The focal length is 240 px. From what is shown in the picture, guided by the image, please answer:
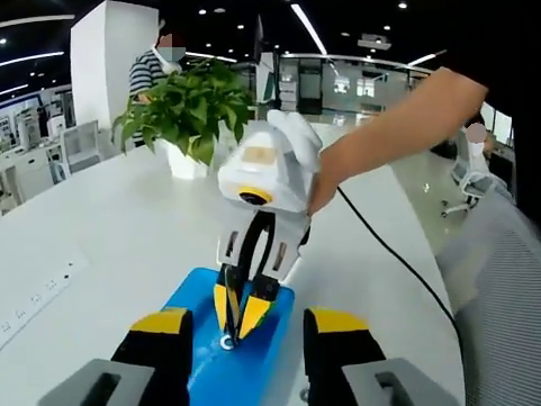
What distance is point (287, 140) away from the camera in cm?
17.6

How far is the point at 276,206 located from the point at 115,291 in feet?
0.89

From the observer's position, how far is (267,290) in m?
0.20

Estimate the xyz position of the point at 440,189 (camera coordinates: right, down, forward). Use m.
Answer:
(2.400, -0.186, 2.712)

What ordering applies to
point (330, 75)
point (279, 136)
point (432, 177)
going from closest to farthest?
point (279, 136) < point (432, 177) < point (330, 75)

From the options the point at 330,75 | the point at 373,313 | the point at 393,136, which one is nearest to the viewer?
the point at 393,136

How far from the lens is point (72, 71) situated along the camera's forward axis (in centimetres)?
214.4

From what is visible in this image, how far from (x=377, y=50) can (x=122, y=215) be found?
6.41 meters

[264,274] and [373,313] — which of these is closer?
[264,274]

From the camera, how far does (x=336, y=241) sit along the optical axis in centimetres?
40.6

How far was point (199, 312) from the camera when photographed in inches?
10.19

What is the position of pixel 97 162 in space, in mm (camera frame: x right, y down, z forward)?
(-1751, -421, 1928)

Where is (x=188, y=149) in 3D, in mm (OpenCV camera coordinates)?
(-202, -135, 555)

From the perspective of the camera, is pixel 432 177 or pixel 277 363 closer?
pixel 277 363

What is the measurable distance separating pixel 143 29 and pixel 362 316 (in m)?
3.87

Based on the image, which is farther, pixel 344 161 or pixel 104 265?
pixel 104 265

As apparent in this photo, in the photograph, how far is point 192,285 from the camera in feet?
0.83

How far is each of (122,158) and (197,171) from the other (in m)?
0.56

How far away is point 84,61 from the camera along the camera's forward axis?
2047 millimetres

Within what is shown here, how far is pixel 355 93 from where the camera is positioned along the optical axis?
5268 mm

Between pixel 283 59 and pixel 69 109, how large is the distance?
5.52m

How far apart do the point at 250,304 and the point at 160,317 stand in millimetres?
126

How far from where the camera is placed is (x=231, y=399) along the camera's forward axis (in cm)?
16.5
